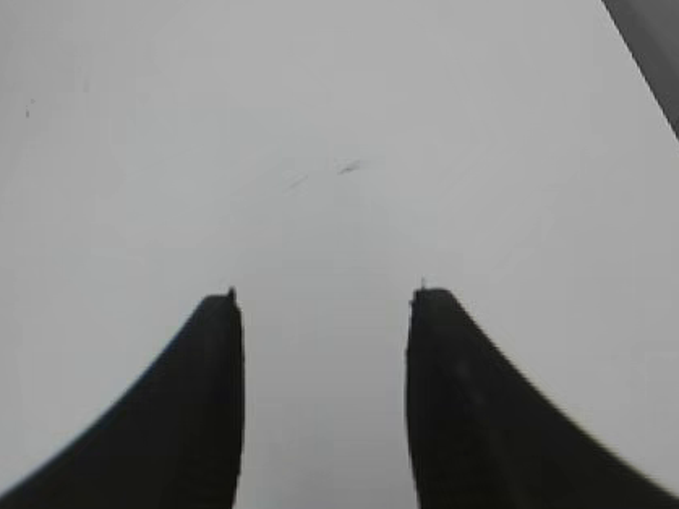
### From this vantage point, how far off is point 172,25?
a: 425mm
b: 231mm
a

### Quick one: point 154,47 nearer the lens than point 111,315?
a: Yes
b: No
b

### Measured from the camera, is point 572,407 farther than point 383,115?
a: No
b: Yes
a

